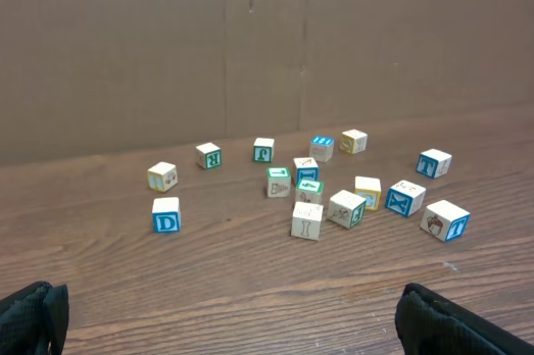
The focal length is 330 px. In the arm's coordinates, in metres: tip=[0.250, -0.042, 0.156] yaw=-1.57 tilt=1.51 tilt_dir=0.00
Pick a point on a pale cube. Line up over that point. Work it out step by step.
Pale cube: pixel (307, 212)
Spot straight below the gripper: below the image
Error right in the image ≈ 0.095 m
Error up in the image ≈ 0.240 m
Image right, in the arm's axes = (cos(yaw), sin(yaw)) = (cos(-1.57), sin(-1.57)) = (0.001, -1.000)
Image up, in the arm's axes = (-sin(yaw), cos(yaw)) = (1.000, 0.001)
Move = error right * image right + error up * image up = 0.095 * (0.001, -1.000) + 0.240 * (1.000, 0.001) = (0.240, -0.095) m
Target = tip + move = (0.250, -0.042) + (0.240, -0.095) = (0.490, -0.137) m
Distance to move = sqrt(0.240^2 + (-0.095)^2) = 0.258 m
Lined up before moving (within 0.02 m)? 0.258 >= 0.02, so no
